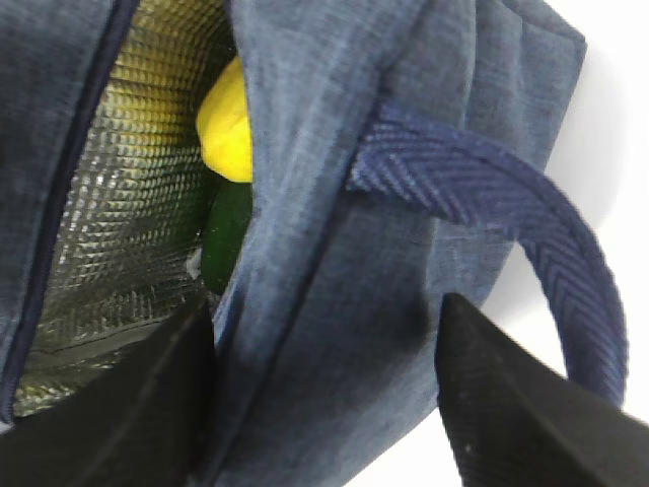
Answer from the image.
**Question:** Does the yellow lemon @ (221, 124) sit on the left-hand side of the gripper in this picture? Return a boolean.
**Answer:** true

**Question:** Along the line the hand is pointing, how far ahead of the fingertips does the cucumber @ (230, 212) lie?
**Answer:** 160 mm

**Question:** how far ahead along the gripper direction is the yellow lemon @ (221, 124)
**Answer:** 119 mm

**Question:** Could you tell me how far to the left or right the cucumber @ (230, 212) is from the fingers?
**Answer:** left: 49 mm

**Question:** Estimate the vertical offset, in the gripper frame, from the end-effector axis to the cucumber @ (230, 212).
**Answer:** down: 36 mm

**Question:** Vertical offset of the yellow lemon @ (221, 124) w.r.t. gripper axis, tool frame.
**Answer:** up: 23 mm

